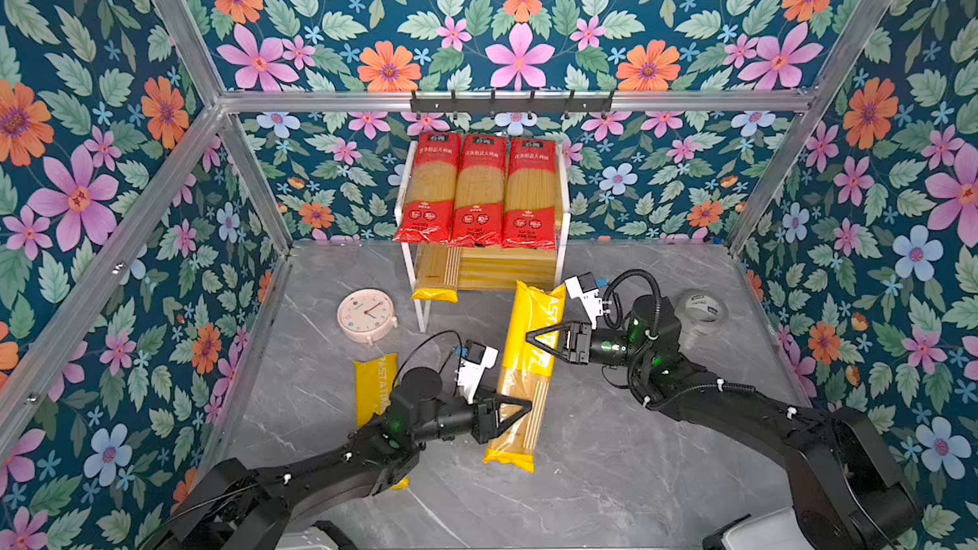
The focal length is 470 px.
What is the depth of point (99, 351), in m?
0.699
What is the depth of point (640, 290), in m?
1.140
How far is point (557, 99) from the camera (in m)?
0.942
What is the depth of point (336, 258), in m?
1.219
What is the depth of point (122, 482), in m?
0.744
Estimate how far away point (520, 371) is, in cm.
75.7
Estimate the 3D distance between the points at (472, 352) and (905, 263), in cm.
72.1
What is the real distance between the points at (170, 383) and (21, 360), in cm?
30.0
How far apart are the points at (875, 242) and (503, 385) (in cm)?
70.4
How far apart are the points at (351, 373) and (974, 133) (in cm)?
109.5
